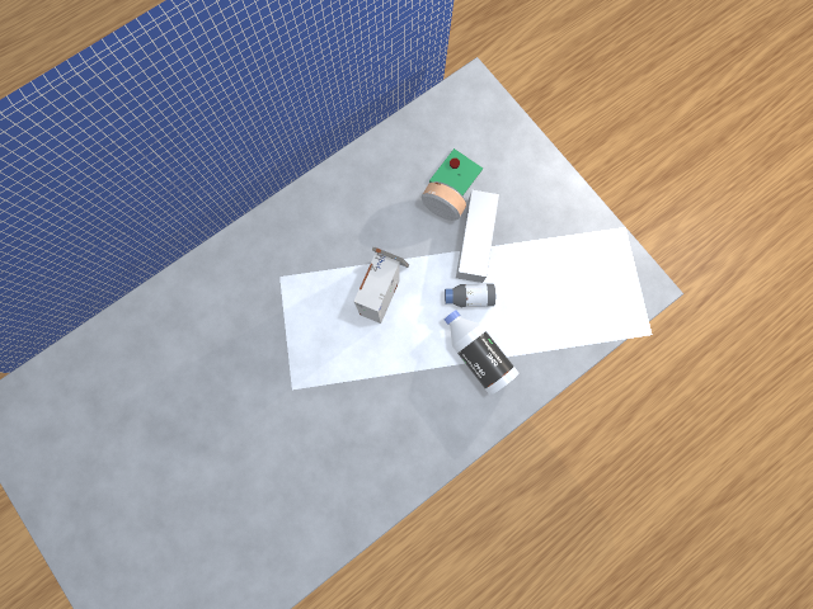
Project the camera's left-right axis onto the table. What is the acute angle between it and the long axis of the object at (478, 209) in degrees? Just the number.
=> 80
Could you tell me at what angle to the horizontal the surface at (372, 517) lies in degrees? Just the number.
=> 0
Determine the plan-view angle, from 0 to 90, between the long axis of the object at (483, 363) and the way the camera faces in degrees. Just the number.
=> 41
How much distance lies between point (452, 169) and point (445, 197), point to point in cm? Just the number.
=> 12
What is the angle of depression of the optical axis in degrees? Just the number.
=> 79
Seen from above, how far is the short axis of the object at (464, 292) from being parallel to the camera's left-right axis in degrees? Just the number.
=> 85
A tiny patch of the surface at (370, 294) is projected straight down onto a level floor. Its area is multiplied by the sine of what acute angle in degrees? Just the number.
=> 90
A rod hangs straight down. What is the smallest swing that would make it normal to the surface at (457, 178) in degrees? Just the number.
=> 0
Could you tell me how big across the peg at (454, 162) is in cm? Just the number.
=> 2
